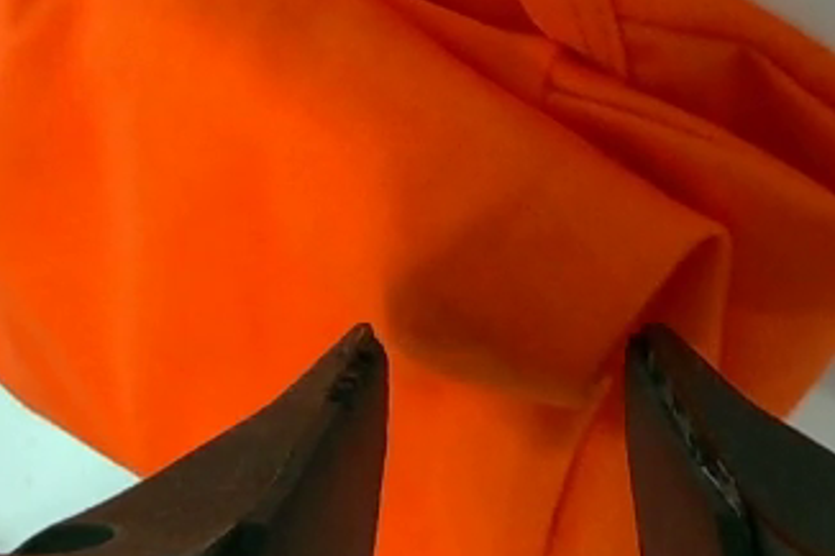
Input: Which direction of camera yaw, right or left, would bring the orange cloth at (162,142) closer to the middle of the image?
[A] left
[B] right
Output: A
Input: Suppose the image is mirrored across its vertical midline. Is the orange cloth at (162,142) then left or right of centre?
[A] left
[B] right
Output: B
